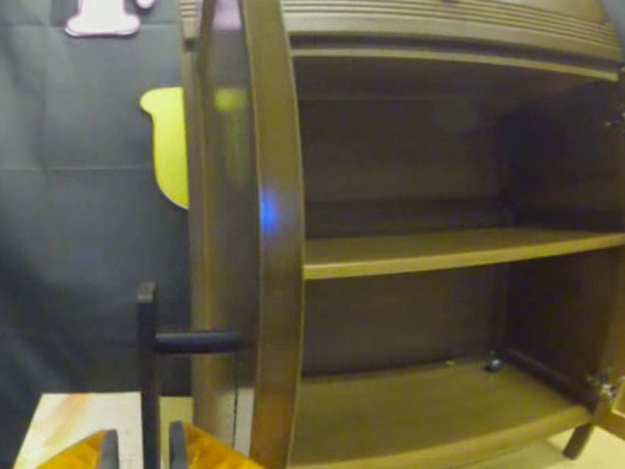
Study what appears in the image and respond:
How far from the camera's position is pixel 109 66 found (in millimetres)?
818

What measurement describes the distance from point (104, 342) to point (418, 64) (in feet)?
2.619

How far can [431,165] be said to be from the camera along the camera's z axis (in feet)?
2.333

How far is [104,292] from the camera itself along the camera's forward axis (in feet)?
2.684

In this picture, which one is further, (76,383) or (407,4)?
(76,383)

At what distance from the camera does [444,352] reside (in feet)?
2.509

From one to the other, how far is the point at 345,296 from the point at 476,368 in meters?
0.294

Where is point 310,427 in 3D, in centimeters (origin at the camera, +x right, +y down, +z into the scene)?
(1.7, 27.5, 53.4)

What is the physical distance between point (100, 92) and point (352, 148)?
0.541 m

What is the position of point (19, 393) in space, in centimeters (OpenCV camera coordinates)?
(-57.0, 39.8, 73.6)

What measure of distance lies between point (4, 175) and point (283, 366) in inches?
33.17

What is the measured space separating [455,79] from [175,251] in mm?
635

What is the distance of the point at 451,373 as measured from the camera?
2.315 ft

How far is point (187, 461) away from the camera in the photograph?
0.112 meters

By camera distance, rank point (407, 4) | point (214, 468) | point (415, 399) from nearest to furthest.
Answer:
point (214, 468) → point (407, 4) → point (415, 399)

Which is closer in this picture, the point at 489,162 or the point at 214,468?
the point at 214,468

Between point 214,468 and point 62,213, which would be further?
point 62,213

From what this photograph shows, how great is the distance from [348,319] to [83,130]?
648mm

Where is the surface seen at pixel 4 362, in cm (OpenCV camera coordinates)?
(-59.7, 31.8, 72.8)

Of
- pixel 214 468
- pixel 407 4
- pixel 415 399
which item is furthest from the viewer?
pixel 415 399

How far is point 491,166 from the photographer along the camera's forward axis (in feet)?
2.430

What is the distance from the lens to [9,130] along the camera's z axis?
72.3 cm

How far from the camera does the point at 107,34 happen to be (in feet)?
2.698
